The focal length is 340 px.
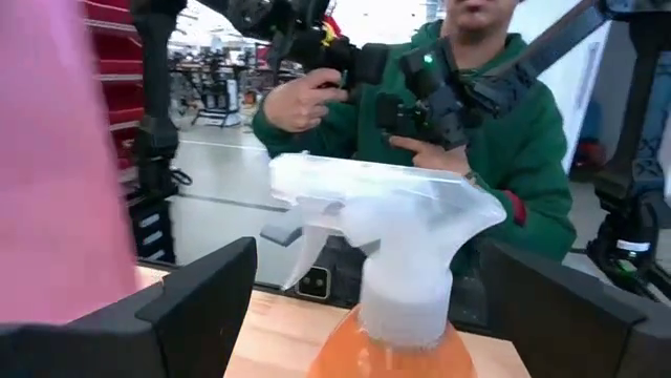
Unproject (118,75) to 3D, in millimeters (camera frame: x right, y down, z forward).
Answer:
(-1601, -856, 2452)

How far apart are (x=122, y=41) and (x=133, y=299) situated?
307.4 cm

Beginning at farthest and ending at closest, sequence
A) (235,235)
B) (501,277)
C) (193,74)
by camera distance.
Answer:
1. (193,74)
2. (235,235)
3. (501,277)

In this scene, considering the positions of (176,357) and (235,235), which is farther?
(235,235)

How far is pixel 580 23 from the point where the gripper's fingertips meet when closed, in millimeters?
548

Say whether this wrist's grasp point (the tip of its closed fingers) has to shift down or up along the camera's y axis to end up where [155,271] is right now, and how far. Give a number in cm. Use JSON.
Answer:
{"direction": "down", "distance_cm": 9.8}

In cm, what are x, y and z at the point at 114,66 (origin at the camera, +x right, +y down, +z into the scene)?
(-161.8, -91.0, 243.1)

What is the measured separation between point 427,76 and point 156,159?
1.939 ft

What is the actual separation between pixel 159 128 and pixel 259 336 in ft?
1.70

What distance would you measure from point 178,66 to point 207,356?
5545 millimetres

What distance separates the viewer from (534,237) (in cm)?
59.4

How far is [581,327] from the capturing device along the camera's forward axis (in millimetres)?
68

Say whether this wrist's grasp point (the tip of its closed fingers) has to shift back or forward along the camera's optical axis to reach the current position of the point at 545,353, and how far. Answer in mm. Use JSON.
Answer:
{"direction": "back", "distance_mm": 32}

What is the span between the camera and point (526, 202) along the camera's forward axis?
0.65 meters

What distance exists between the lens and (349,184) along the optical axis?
0.350 ft

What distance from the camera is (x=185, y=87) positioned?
491.2cm

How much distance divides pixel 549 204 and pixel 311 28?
1.722 ft

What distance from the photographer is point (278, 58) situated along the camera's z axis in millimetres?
496

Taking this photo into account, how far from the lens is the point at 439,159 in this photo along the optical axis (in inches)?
22.15

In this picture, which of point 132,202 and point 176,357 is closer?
point 176,357

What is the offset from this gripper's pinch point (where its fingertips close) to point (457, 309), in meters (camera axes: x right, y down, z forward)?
(0.150, 0.138, 0.346)

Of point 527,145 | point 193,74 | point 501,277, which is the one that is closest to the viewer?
point 501,277

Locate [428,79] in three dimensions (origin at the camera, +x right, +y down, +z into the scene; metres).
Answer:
(0.130, -0.164, 0.490)

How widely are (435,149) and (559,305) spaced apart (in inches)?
20.11

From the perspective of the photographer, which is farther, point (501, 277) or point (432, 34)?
point (432, 34)

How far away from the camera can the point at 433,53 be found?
478mm

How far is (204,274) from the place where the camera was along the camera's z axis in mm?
77
